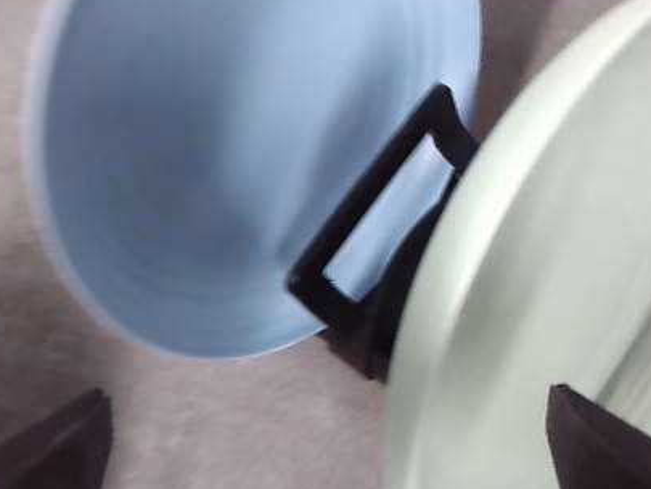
point (36, 90) depth (from camera): 20.8 cm
depth to point (330, 481): 32.4 cm
point (10, 314) range from camera: 40.8 cm
dist point (74, 357) to point (365, 71): 21.5 cm
d(point (158, 98), point (113, 253)): 5.5 cm
